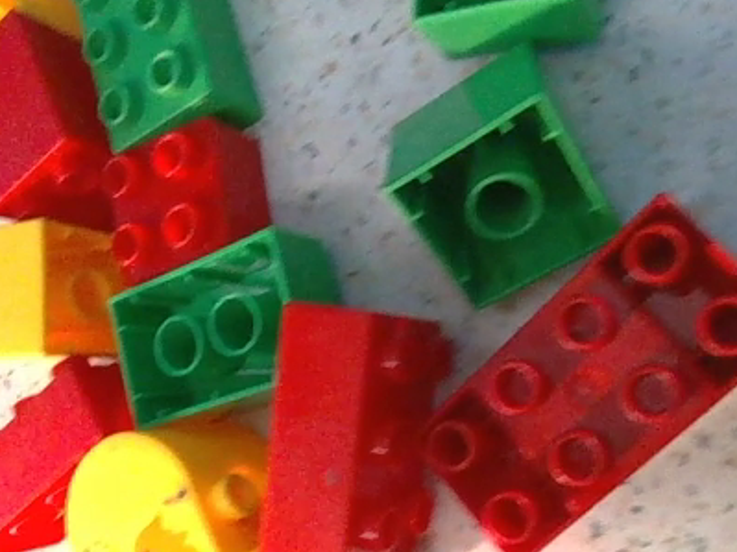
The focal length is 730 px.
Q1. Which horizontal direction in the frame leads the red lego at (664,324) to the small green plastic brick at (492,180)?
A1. left

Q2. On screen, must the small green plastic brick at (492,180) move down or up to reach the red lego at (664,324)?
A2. down

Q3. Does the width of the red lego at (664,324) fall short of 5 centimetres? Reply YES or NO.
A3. YES

